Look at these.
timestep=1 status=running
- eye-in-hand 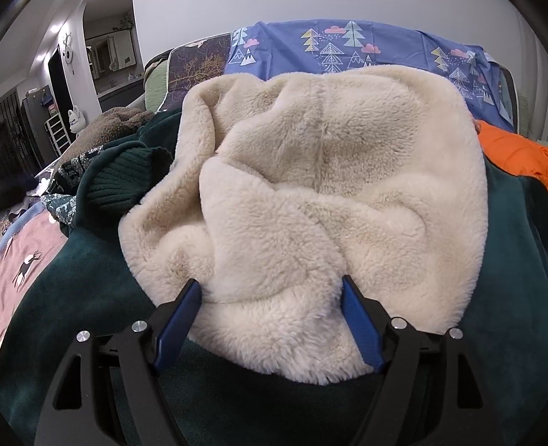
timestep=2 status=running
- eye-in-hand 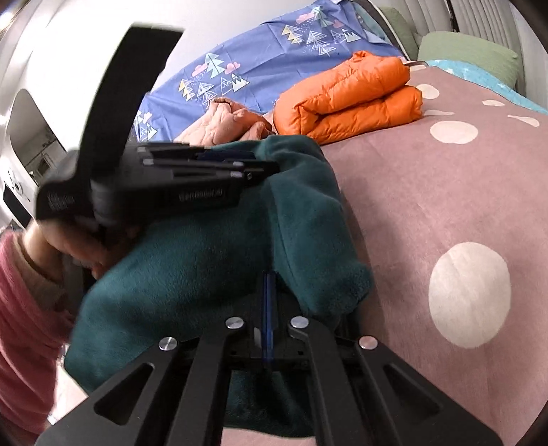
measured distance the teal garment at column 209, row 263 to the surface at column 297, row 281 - 0.046 meters
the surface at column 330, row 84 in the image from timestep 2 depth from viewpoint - 0.247 meters
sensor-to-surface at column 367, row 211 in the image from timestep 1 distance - 0.119 meters
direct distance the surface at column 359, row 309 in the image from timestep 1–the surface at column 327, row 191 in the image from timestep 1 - 0.089 meters
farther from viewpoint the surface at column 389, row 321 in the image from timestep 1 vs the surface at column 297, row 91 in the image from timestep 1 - The surface at column 297, row 91 in the image from timestep 1
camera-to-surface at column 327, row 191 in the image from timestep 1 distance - 0.149 meters
